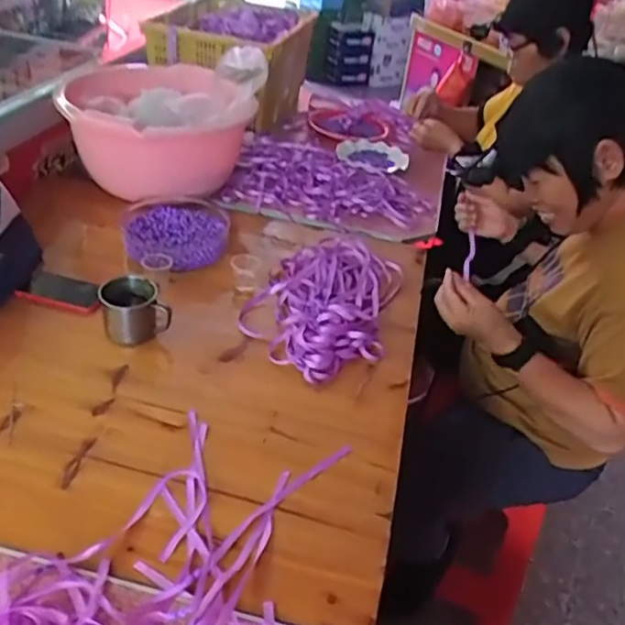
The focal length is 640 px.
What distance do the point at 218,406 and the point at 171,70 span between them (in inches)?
37.55

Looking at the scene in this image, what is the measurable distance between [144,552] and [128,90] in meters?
1.069

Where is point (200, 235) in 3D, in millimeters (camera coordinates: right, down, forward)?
(-211, -144, 1208)

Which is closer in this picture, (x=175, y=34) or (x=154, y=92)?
(x=154, y=92)

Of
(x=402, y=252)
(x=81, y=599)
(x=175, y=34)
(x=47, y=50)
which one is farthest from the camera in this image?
(x=47, y=50)

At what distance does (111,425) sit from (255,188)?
760 mm

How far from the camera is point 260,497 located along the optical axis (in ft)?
2.545

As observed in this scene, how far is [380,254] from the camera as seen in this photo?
124.9 centimetres

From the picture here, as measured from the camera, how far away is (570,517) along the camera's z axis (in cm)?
163.6

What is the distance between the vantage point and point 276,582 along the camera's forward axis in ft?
2.246

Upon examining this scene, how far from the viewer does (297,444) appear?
84.7 centimetres

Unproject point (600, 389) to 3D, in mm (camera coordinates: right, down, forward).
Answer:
(394, 105, 878)

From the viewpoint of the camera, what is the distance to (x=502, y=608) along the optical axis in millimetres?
1342

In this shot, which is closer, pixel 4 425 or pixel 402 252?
pixel 4 425

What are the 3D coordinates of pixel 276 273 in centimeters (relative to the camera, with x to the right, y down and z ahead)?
(-6.6, -7.1, 116.1)

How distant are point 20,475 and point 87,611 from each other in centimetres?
20.3

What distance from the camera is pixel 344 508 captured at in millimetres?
768

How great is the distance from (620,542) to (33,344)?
4.708 feet

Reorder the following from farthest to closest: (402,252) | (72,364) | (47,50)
(47,50)
(402,252)
(72,364)

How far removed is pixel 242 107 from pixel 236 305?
0.456 metres

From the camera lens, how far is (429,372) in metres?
1.799

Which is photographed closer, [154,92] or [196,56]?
[154,92]

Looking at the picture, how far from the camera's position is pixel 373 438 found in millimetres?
864
